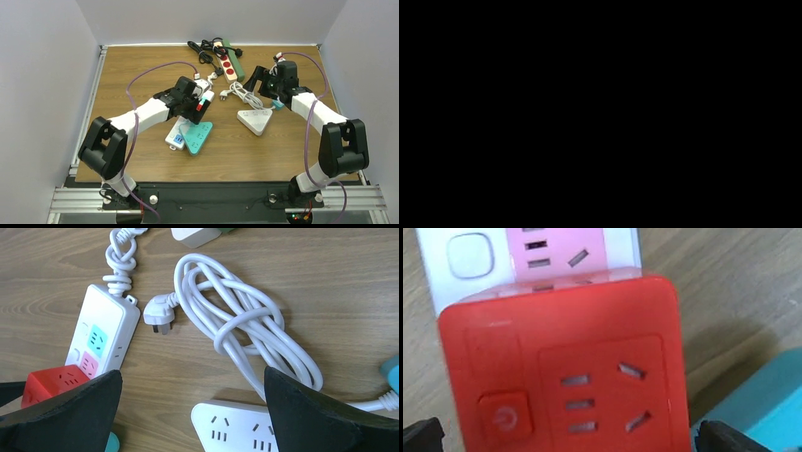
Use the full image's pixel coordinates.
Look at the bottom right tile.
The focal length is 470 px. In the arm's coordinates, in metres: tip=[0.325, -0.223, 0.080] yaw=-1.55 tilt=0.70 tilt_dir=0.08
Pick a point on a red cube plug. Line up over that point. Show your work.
Red cube plug: at (567, 394)
Where the gripper would land: (570, 427)
Offset right in the picture ≈ 0.002 m
Offset up in the picture ≈ 0.018 m
Picture right, in the arm's axes = (cos(yaw), sin(yaw)) = (cos(-1.55), sin(-1.55)) = (0.021, -1.000)
Picture up, in the arm's axes = (-sin(yaw), cos(yaw)) = (1.000, 0.021)
Move = offset right × picture right + offset up × picture up = 0.002 × (0.021, -1.000) + 0.018 × (1.000, 0.021) = (0.018, -0.002) m
New position = tip + move = (0.325, -0.223) + (0.018, -0.002) = (0.343, -0.225) m
Distance to move = √(0.018² + (-0.002)²) = 0.018 m
Already lined up (within 0.02 m)? 0.018 < 0.02, so yes
